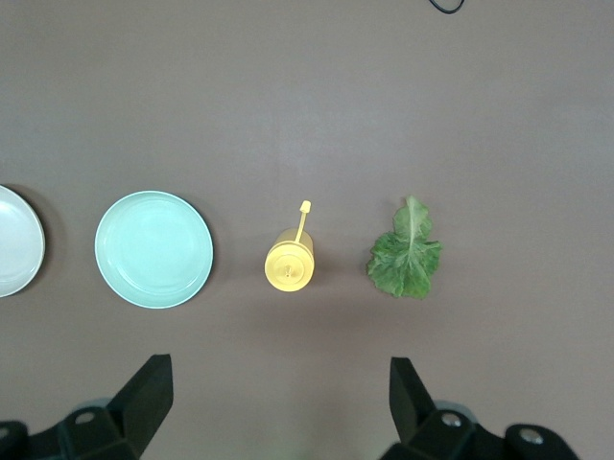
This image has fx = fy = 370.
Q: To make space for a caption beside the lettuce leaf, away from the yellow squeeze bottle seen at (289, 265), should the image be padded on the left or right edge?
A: Right
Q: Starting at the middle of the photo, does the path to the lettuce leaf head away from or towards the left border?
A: Away from
